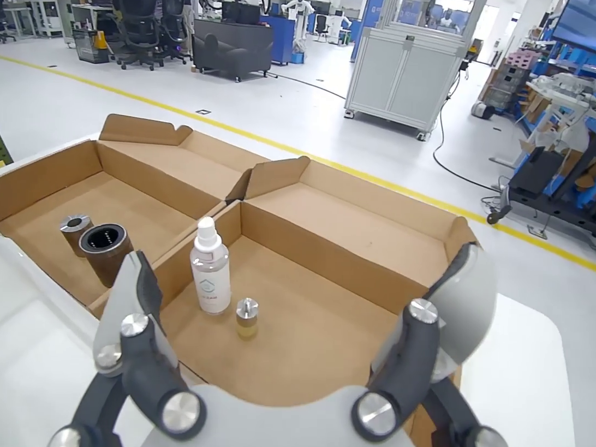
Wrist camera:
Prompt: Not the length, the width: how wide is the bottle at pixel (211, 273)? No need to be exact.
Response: 4 cm

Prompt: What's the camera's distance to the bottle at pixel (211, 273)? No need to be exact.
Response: 28 cm

